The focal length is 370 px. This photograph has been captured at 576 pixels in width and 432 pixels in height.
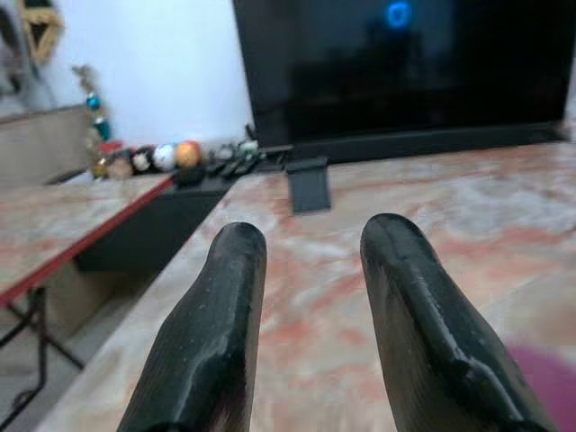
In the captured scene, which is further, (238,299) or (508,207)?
(508,207)

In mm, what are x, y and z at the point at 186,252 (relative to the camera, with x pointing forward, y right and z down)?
(530, -152, 52)

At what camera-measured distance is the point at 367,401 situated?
0.863 feet

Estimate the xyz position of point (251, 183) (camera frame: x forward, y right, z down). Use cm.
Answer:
(78.3, -8.6, -7.1)

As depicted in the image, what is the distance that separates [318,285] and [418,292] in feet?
1.120

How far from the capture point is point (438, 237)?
17.94 inches

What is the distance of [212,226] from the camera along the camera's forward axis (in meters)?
0.602

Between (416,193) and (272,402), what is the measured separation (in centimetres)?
41.9

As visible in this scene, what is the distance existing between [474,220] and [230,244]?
0.462 m

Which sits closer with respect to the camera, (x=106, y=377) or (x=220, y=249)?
(x=220, y=249)

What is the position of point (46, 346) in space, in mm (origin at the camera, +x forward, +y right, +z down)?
(872, -586, 311)

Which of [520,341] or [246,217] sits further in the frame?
[246,217]

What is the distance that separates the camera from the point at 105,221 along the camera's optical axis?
2.354 ft

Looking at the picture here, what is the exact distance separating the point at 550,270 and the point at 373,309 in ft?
1.163

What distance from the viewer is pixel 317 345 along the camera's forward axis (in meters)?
0.323

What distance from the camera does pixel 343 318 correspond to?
1.147 feet

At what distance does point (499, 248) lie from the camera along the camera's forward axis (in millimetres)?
412

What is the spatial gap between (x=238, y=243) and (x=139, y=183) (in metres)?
0.921

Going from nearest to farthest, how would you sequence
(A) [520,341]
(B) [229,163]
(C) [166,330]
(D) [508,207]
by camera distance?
(C) [166,330] < (A) [520,341] < (D) [508,207] < (B) [229,163]

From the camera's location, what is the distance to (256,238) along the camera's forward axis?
0.318 ft

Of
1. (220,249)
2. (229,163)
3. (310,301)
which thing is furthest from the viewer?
(229,163)

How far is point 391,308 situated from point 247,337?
0.107ft

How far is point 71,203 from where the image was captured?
2.798 ft
